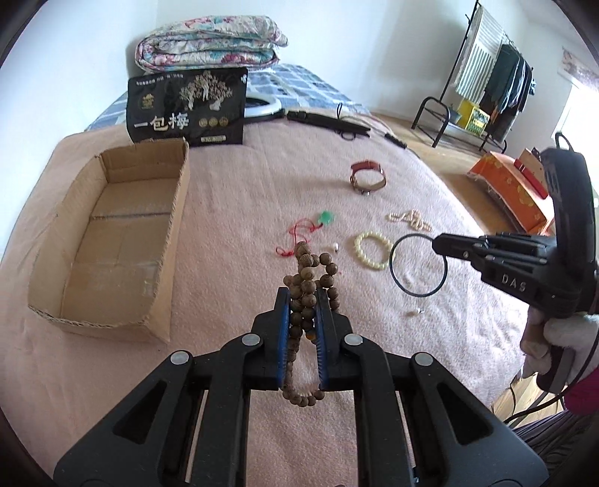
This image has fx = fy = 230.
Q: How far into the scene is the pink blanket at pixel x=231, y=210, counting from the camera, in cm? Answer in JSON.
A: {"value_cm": 29.5}
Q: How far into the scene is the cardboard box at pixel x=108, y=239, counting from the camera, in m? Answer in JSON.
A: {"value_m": 0.220}
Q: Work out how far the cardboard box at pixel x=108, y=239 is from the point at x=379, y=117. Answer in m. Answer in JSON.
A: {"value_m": 2.059}
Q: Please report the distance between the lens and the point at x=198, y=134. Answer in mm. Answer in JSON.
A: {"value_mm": 367}
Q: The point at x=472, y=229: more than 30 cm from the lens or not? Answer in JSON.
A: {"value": true}
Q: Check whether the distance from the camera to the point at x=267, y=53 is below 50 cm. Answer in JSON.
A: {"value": false}
